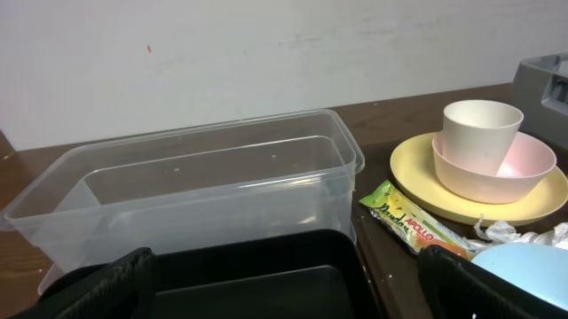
When the snack wrapper located at (409, 221) is moved to the light blue bowl located at (529, 264), does it go right or left in the photo? Answer in JSON. -> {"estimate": "right"}
Gripper should back off from the light blue bowl located at (529, 264). Down or up in the image? Answer in JSON. -> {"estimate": "up"}
